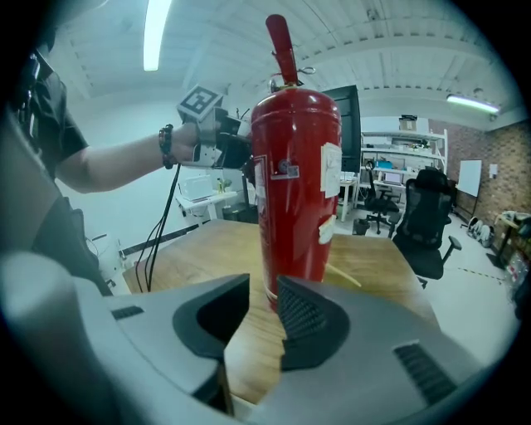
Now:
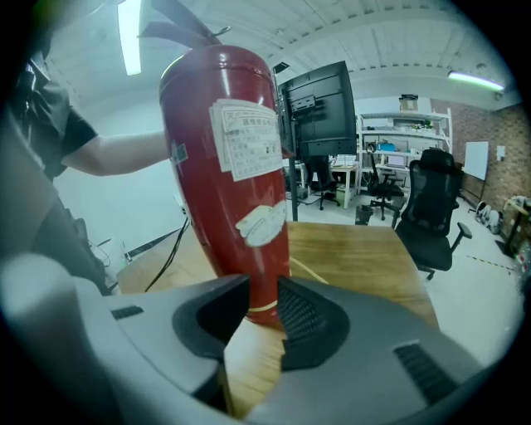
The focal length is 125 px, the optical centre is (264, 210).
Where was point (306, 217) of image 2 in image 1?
hidden
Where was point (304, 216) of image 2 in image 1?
hidden
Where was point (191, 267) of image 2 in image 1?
[213, 270]
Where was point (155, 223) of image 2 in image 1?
[153, 223]
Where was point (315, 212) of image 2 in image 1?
hidden
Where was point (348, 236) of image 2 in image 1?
[351, 245]
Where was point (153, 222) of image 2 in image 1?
[152, 221]
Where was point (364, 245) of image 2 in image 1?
[369, 252]
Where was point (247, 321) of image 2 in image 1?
hidden
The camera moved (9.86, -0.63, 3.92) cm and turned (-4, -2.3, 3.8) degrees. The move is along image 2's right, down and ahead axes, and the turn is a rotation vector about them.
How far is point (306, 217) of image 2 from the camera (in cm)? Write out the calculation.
Same point in image 1: hidden, so can't triangulate
Depth ≈ 203.5 cm
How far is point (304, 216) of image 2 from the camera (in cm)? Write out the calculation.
Same point in image 1: hidden, so can't triangulate
Depth ≈ 206.7 cm
